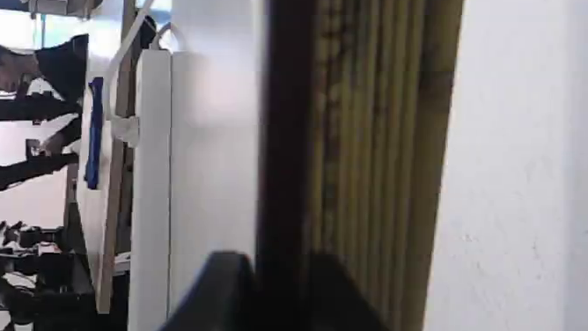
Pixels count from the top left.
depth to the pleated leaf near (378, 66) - 0.113 meters
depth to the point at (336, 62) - 0.110 meters
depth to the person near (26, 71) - 3.368 meters
